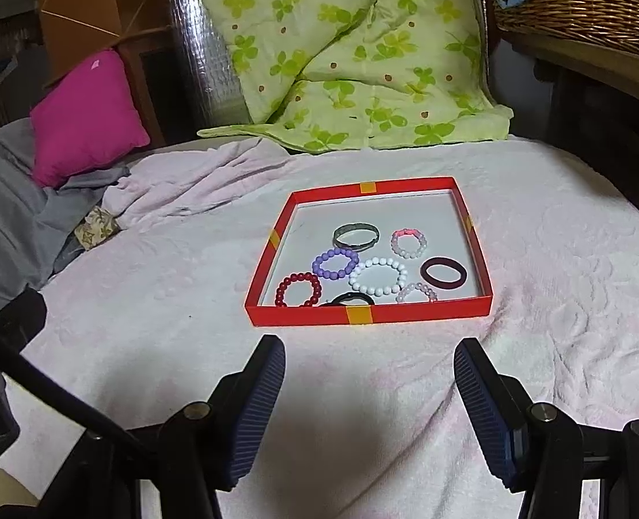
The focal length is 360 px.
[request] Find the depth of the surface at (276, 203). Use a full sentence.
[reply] Relative to the camera, the surface at (276, 203) sits at a depth of 64.4cm.
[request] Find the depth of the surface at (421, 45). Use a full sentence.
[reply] Relative to the camera, the surface at (421, 45) sits at a depth of 82.3cm.
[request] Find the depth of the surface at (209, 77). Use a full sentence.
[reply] Relative to the camera, the surface at (209, 77) sits at a depth of 106.4cm.
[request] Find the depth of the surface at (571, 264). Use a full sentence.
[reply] Relative to the camera, the surface at (571, 264) sits at a depth of 36.1cm.
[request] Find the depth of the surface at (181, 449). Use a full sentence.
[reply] Relative to the camera, the surface at (181, 449) sits at a depth of 6.7cm.
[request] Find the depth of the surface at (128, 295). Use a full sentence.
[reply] Relative to the camera, the surface at (128, 295) sits at a depth of 51.0cm.
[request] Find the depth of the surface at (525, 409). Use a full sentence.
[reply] Along the camera's viewing axis, the surface at (525, 409) is 7.2cm out.
